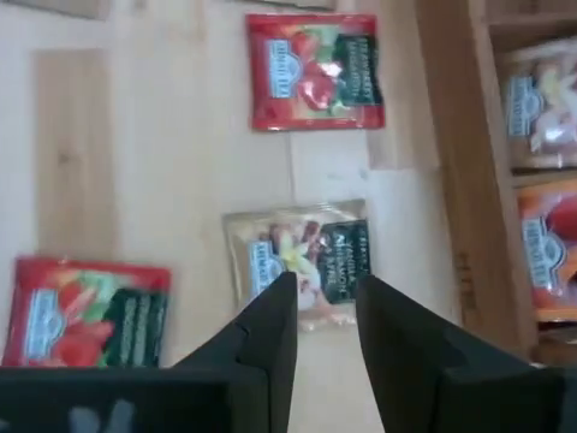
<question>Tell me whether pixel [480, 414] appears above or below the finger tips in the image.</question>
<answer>Below</answer>
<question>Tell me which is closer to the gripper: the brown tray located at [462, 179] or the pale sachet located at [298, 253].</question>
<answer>The pale sachet</answer>
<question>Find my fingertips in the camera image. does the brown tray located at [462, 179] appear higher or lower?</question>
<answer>Higher</answer>
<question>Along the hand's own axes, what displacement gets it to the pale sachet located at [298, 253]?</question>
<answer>Left 6 mm, then down 34 mm, then forward 92 mm</answer>
